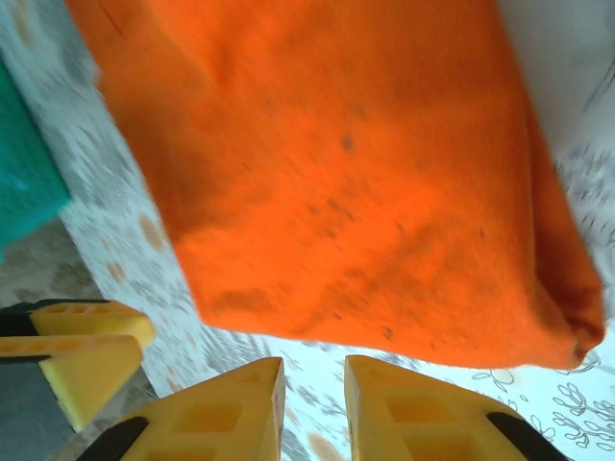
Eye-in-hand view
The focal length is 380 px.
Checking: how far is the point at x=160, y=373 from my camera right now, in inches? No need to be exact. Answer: 23 in
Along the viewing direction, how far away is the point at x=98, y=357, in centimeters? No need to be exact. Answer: 16 cm
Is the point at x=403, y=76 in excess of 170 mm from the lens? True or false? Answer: false
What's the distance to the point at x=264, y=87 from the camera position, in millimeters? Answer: 165 mm
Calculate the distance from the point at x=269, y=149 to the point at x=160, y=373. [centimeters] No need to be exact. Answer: 54 cm
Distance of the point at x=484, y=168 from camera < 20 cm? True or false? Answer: true
